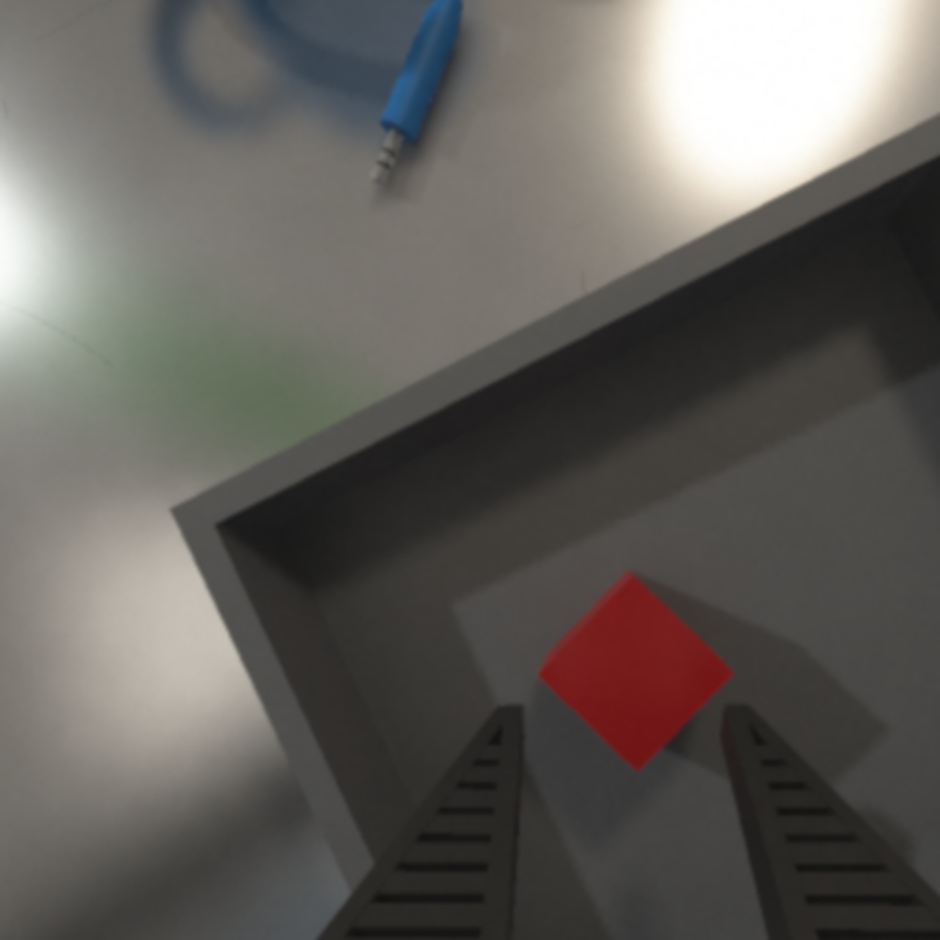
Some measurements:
Tell the distance of the fingers tips to the tray at (814, 532). Roughly is fine. -> Close to 8 cm.
In the left-right direction, how far is the plug at (419, 80) from the fingers? Roughly is fine. -> Looks like 5 cm left.
How far is the plug at (419, 80) beyond where the jaws currently end, along the gripper axis? Roughly is fine. -> I'd say 12 cm.
How should the TCP move, along its own three axes, to reach pixel (659, 9)? Roughly is fine. -> I'd say 1 cm right, 12 cm up and 13 cm forward.
What distance is the block at (633, 670) from the robot's fingertips? Roughly is fine. -> Around 2 cm, I'd say.
